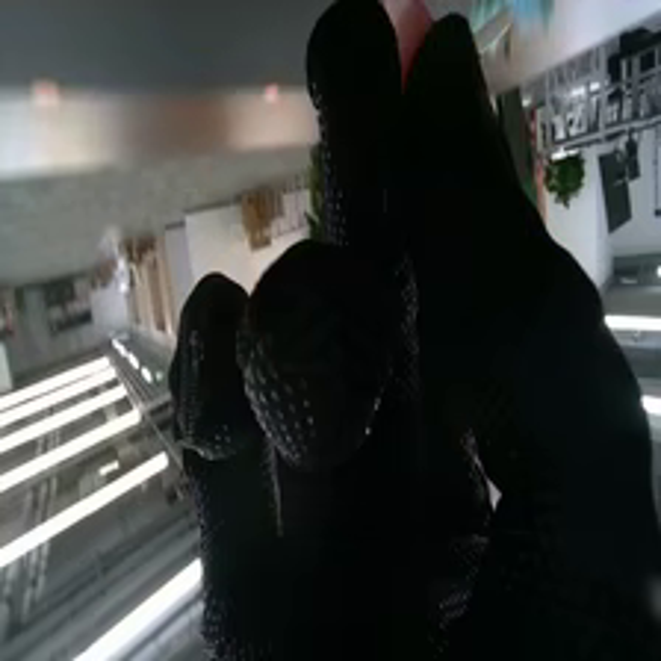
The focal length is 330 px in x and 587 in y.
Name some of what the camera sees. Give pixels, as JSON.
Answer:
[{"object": "pink flower", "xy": [405, 28]}]

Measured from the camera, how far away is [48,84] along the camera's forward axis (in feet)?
0.539

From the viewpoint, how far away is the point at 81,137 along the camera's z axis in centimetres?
21.8

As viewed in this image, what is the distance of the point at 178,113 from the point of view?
232 millimetres
